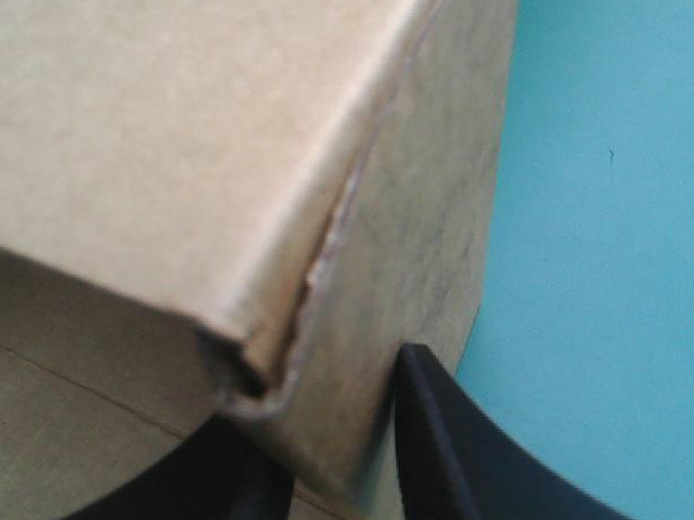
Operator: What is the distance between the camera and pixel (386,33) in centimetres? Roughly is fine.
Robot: 7 cm.
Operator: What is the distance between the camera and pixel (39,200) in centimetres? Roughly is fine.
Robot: 6 cm.
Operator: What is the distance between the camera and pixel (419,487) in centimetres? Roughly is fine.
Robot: 10 cm.
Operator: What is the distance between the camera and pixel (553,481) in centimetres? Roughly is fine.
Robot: 7 cm.
